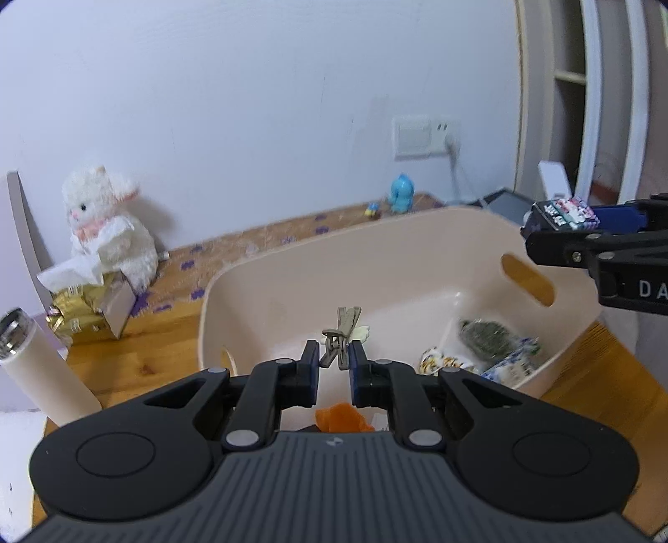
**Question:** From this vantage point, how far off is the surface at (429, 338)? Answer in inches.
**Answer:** About 13 inches from the camera.

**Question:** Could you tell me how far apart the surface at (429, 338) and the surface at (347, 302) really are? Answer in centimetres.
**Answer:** 10 centimetres

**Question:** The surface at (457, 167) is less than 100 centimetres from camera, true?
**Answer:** Yes

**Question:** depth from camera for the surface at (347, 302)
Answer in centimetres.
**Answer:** I'd say 34 centimetres.

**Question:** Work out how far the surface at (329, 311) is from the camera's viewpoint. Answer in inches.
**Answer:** About 13 inches.

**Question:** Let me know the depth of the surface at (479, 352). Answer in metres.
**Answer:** Roughly 0.28 metres.

